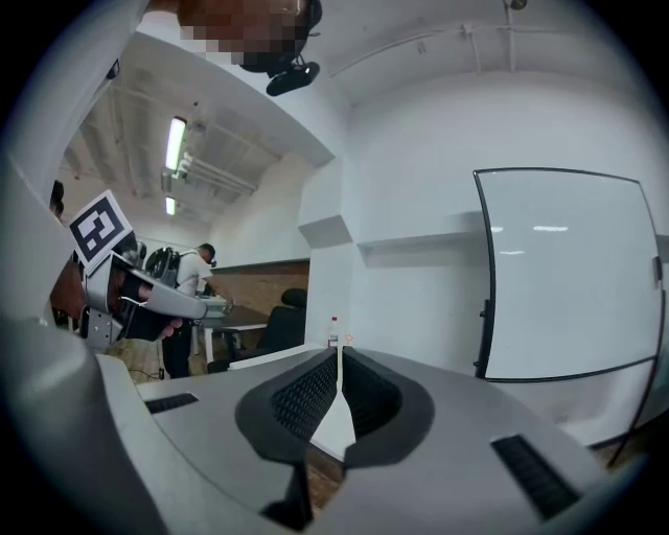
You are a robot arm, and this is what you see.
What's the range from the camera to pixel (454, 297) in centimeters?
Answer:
Around 68.5 centimeters
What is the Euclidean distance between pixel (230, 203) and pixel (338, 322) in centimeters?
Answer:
Around 341.4 centimeters
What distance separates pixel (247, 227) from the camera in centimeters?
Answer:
Around 202.9 centimeters
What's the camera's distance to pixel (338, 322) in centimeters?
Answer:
Around 89.3 centimeters
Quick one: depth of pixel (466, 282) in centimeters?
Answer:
Around 65.8 centimeters
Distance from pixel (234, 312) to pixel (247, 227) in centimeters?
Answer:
Around 118.3 centimeters
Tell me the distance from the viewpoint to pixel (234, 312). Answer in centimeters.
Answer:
Around 156.8 centimeters
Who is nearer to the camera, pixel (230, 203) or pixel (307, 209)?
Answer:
Pixel (307, 209)
